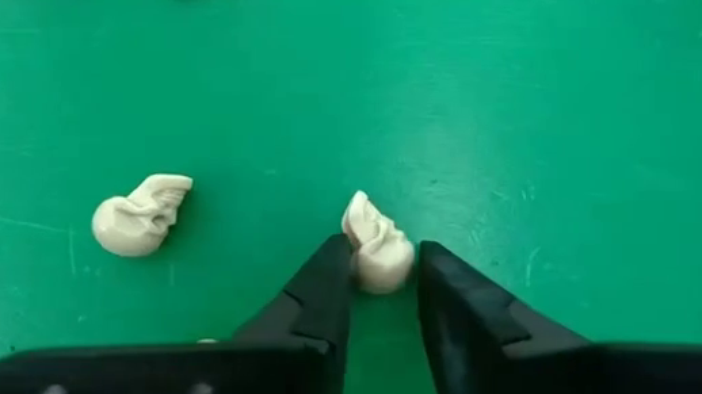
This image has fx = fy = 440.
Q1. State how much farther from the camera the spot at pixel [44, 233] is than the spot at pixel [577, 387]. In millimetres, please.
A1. 70 millimetres.

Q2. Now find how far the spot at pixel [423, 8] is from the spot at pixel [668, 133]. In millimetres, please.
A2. 77 millimetres.

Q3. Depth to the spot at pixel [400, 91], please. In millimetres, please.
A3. 123 millimetres.

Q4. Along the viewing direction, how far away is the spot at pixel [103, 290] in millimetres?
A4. 112 millimetres.

